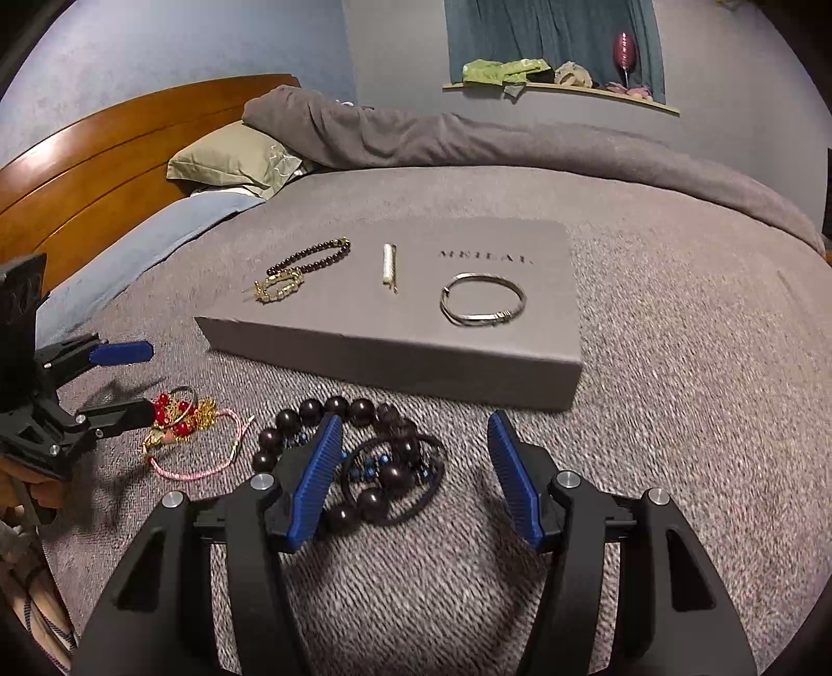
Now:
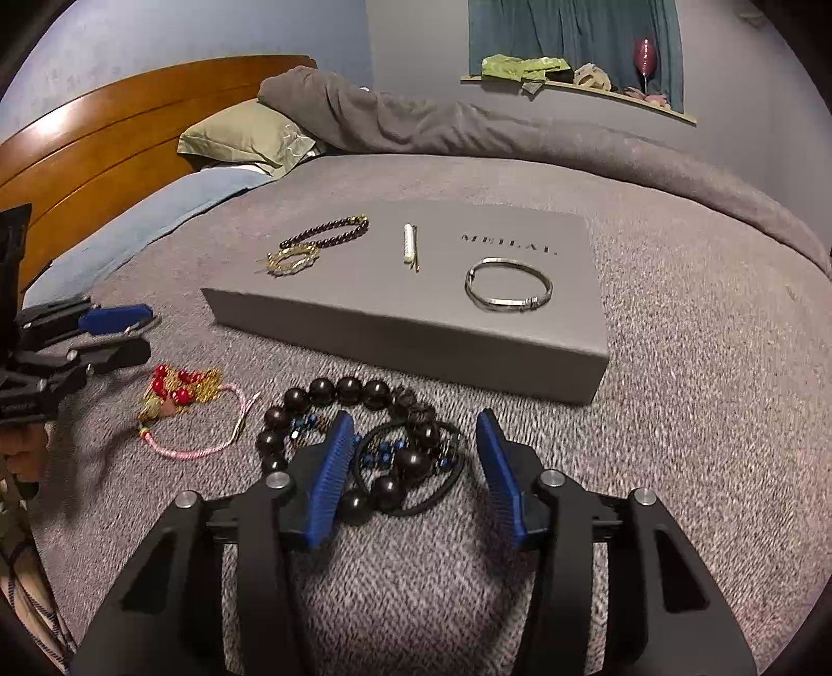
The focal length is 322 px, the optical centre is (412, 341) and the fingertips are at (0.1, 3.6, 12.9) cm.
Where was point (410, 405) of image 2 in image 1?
[392, 421]
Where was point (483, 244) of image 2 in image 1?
[459, 259]
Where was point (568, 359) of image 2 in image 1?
[541, 368]
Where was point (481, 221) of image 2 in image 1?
[458, 236]
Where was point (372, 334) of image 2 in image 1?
[355, 355]
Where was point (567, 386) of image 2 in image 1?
[543, 394]
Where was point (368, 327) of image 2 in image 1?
[350, 349]
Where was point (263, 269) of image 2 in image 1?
[251, 296]
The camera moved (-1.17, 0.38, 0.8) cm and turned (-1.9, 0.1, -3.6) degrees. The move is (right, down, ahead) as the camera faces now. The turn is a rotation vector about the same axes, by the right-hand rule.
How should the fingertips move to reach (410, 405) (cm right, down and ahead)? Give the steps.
Same point in image 1: (392, 421)
Lens distortion: small
Corrected for the turn = (392, 421) rotated by (1.9, -0.1, 3.6) degrees = (387, 408)
Disparity in x = 387 - 410 = -23 px
Pixels from centre = 387 - 412 = -25 px
Depth = (focal length * move right - pixels from centre * move ahead) / disparity = (322 * (-1.17) - (-25) * 0.8) / (-23) = (-376.74 - (-20)) / (-23) = -356.74 / (-23) = 15.5 cm
Right of the camera = (x - centre x) * depth / focal length = (410 - 412) * 15.5 / 322 = -0.1 cm
Down from the camera = (y - centre y) * depth / focal length = (405 - 341) * 15.5 / 322 = 3.1 cm
From the fingertips = (right, down, depth) - fingertips = (-0.1, 3.1, 15.5) - (0.1, 3.6, 12.9) = (-0.2, -0.5, 2.6) cm
Between the fingers? no
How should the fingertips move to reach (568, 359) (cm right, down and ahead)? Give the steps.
Same point in image 1: (541, 368)
Lens distortion: too large to triangulate
Depth ≈ 13.2 cm
Right of the camera ≈ 7.0 cm
Down from the camera ≈ 0.8 cm
From the fingertips = (right, down, depth) - fingertips = (7.0, 0.8, 13.2) - (0.1, 3.6, 12.9) = (6.9, -2.8, 0.3) cm
Between the fingers? no
